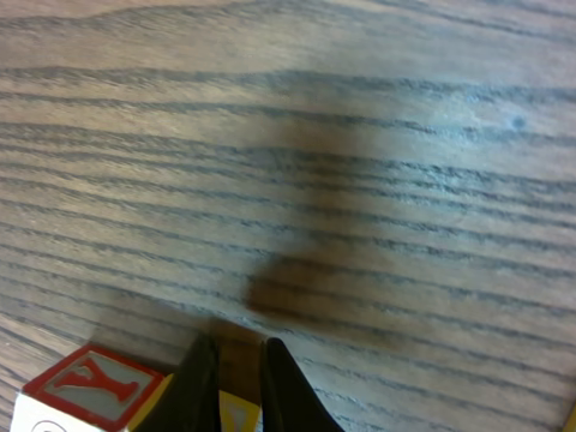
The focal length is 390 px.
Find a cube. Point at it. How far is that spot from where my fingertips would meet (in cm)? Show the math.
Where the fingertips would meet: at (251, 357), depth ≈ 9.5 cm
Cube: at (85, 396), depth ≈ 10.4 cm
Ahead = object depth − fingertip depth = 10.4 − 9.5 = 0.9 cm
Right of the fingertips ≈ -4.4 cm
Down from the fingertips ≈ 1.4 cm
Distance = √(ahead² + right² + down²) = √(0.9² + (-4.4)² + 1.4²) = 4.7 cm
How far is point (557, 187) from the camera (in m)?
0.095
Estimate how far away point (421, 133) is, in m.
0.100
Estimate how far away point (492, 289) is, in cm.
10.0
